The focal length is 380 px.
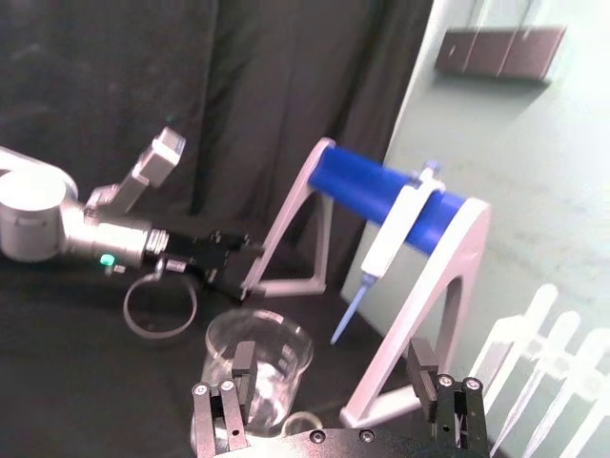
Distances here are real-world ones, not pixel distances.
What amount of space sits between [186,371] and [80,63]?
607mm

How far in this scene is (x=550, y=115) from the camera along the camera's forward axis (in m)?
0.689

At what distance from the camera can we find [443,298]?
87.8cm

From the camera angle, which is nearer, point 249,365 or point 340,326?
point 249,365

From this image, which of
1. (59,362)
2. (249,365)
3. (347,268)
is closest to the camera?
(249,365)

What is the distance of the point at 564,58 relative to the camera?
67.2cm

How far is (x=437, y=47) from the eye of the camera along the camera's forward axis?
90.1cm

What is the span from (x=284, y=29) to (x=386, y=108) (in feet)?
1.036

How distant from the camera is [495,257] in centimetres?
77.0

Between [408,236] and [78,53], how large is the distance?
2.230 ft

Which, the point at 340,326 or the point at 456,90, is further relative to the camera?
the point at 456,90

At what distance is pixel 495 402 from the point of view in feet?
2.509

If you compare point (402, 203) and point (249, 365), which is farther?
point (402, 203)

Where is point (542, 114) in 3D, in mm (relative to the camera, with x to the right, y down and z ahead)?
(449, -218, 700)

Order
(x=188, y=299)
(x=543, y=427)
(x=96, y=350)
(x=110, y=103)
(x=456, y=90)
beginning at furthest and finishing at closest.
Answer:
(x=456, y=90), (x=110, y=103), (x=188, y=299), (x=96, y=350), (x=543, y=427)

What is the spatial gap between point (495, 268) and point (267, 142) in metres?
0.581

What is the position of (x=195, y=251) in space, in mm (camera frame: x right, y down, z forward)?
(-132, 26, 458)

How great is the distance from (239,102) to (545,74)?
0.607 meters

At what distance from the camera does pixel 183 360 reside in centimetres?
44.9

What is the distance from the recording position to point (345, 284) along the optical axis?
1.148m

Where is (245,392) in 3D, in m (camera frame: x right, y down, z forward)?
(-0.021, 0.059, 0.136)

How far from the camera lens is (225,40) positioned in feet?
2.566

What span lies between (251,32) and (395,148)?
1.502 feet
